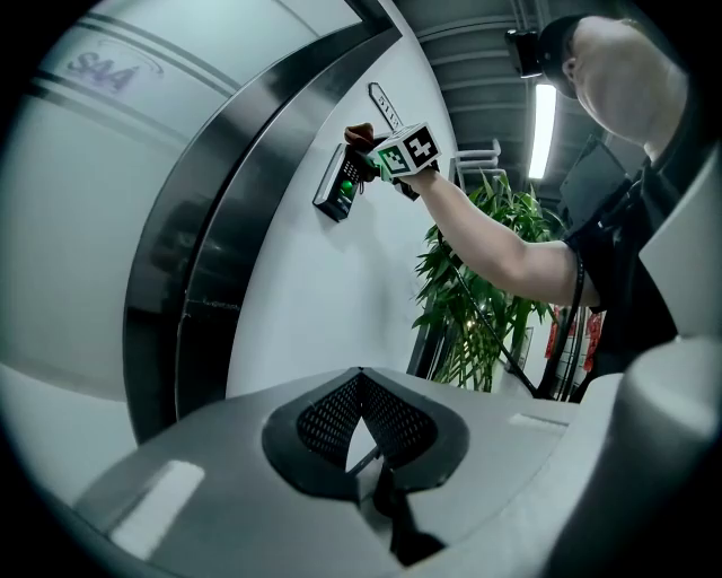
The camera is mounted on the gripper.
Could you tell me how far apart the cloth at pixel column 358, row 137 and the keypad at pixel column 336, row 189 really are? About 0.123 m apart.
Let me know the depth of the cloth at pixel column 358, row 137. Its depth is about 0.290 m.
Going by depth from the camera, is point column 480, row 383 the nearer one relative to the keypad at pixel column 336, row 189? No.
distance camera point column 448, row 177 About 1.246 m from the camera.
